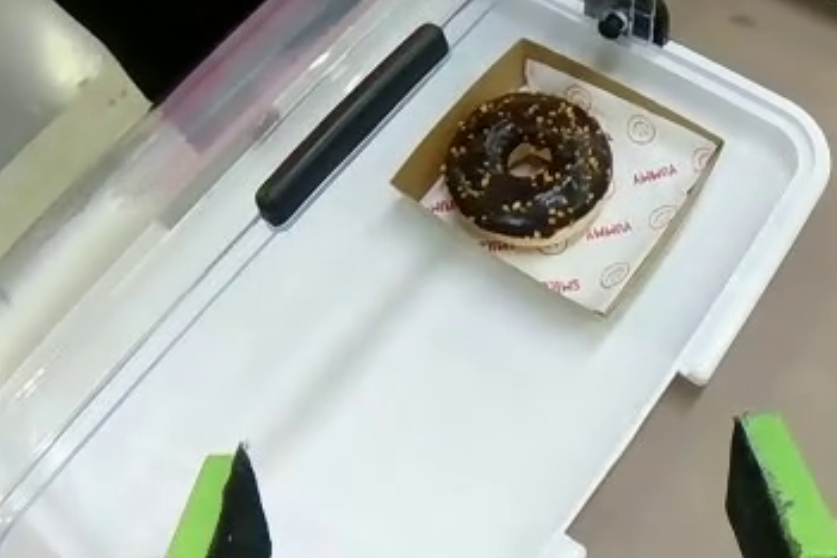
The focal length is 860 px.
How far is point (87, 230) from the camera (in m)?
0.308
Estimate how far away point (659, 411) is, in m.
0.430
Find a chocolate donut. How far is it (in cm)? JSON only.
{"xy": [528, 160], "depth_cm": 48.1}
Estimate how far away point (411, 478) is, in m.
0.420
